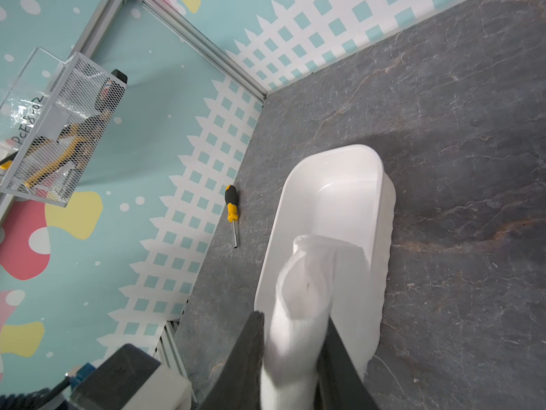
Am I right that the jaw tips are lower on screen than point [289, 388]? No.
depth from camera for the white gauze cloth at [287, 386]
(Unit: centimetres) 7.1 cm.
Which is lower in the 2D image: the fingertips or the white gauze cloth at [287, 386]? The white gauze cloth at [287, 386].
